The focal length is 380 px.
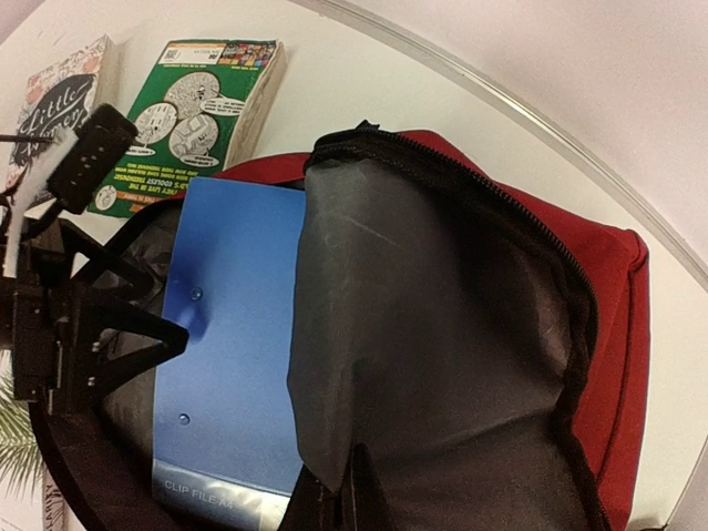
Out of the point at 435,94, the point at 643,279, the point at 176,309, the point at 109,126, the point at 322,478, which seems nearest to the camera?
the point at 322,478

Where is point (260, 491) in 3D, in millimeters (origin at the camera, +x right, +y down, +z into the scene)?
(-61, 150, 218)

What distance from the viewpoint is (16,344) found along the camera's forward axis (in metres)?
0.118

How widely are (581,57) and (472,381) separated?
0.299m

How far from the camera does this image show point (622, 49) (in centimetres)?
23.5

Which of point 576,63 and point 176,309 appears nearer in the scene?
point 176,309

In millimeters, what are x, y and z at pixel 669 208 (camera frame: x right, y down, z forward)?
(360, -64, 329)

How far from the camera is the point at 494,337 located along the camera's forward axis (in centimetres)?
22.6

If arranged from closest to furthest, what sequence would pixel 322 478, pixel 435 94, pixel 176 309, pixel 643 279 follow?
pixel 322 478 → pixel 176 309 → pixel 643 279 → pixel 435 94

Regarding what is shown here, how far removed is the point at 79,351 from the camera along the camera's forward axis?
0.454 ft

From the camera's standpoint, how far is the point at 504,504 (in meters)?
0.212

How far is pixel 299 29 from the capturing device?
1.155ft

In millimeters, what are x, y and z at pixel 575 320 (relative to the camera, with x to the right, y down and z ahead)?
(154, 38, 233)

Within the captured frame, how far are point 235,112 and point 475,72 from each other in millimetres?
250

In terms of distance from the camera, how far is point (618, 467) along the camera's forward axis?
8.92 inches

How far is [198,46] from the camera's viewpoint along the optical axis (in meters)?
0.312

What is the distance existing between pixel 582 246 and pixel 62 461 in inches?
16.34

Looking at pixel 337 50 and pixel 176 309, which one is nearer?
pixel 176 309

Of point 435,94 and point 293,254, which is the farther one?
point 435,94

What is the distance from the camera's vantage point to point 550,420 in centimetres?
23.4

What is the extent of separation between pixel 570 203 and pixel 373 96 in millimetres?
213

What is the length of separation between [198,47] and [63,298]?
0.288 m

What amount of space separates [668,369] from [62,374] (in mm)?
488
